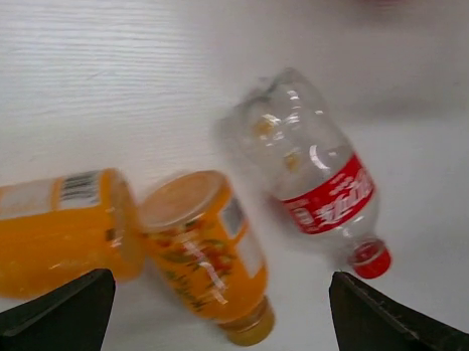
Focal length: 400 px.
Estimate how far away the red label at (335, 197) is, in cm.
25.4
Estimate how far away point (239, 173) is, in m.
0.282
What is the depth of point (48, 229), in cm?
18.6
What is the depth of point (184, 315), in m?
0.287
